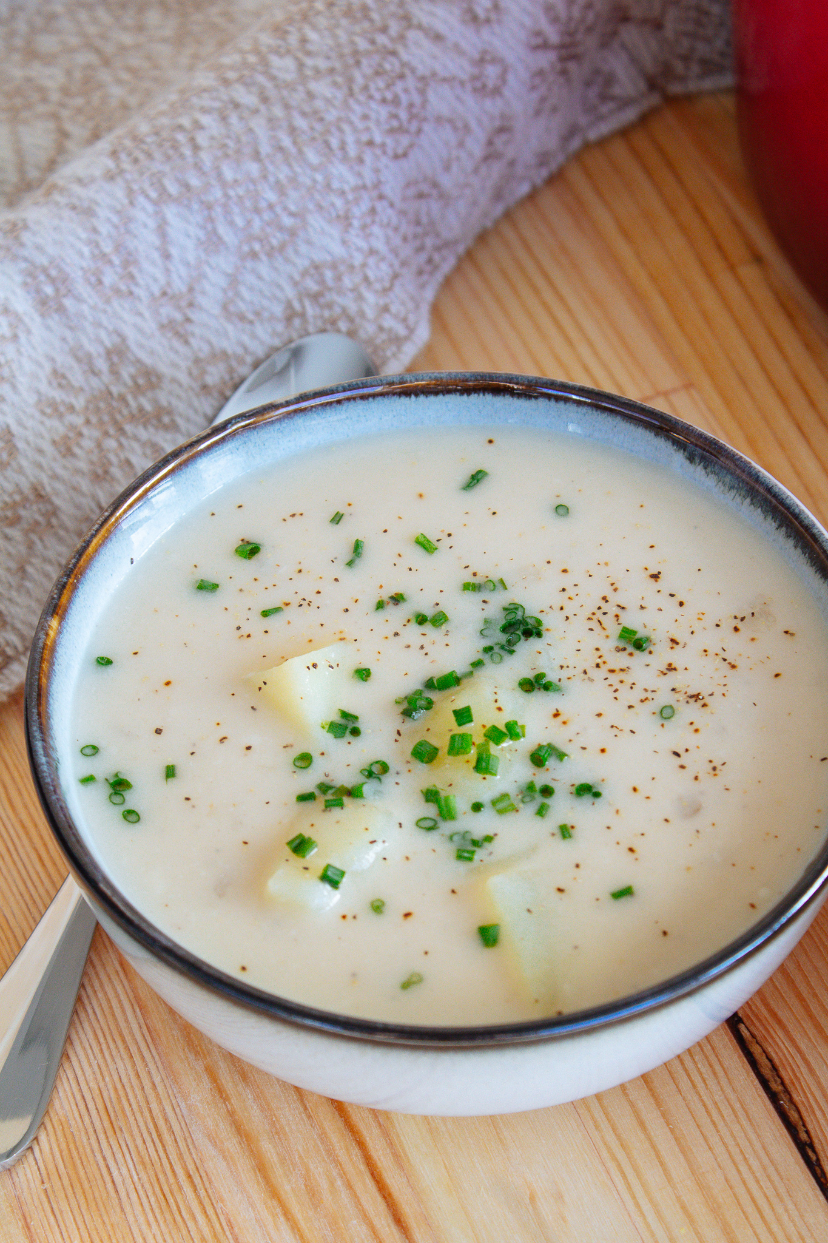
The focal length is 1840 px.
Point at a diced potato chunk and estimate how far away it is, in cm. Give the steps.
Location: (528, 930)
Opposite edges: (512, 867), (549, 1012)
Size in pixels = √((549 - 512)² + (1012 - 867)²) = 150 px
Actual size ≈ 2.5 cm
Distance from the camera = focal length · actual size / size in pixels = 1840 · 2.5 / 150 = 30.7 cm
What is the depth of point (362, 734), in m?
0.334
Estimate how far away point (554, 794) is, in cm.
32.2
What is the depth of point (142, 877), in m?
0.316
